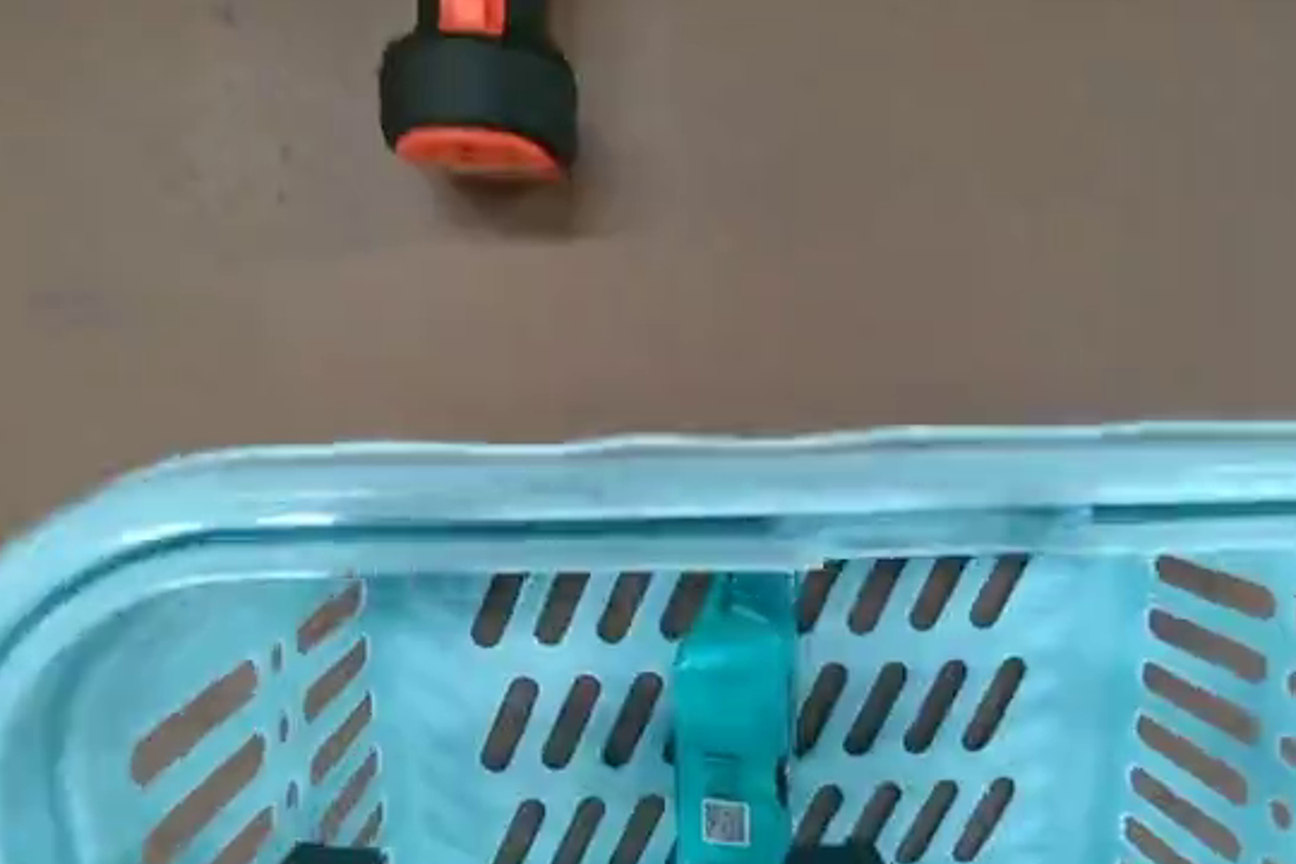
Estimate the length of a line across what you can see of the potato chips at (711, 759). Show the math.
Real span ≈ 3.6 cm
Opposite edges: (670, 758), (785, 763)
Apparent span = √((785 - 670)² + (763 - 758)²) = 115 px
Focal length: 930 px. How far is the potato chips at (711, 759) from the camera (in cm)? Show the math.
Distance = focal length × real span / apparent span = 930 × 3.6 / 115 = 29.1 cm
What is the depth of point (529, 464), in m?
0.136
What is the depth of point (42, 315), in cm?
29.2
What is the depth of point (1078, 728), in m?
0.341
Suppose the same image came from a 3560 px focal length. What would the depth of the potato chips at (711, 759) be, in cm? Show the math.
Distance = focal length × real span / apparent span = 3560 × 3.6 / 115 = 111.4 cm
